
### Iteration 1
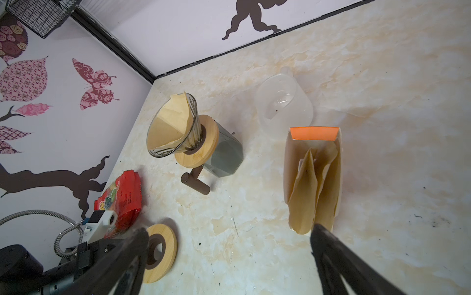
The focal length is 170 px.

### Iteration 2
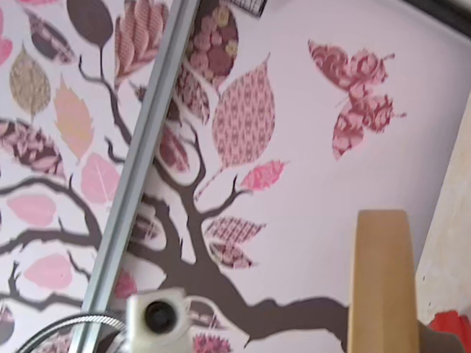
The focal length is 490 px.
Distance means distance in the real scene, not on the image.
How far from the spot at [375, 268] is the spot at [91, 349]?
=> 72 centimeters.
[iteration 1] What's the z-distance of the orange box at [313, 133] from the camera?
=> 19 centimeters.
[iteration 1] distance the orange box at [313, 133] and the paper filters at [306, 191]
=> 6 centimeters.
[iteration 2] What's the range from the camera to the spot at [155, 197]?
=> 78 centimeters.
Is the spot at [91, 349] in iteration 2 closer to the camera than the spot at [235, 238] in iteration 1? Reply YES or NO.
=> NO.
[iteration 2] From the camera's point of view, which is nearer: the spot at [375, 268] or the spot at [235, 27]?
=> The spot at [375, 268].
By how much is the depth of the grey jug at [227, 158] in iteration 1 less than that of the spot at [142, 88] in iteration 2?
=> 46 centimeters.
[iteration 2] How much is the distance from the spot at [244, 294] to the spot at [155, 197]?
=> 19 centimeters.
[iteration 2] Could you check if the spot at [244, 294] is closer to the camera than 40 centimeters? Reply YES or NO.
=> NO.
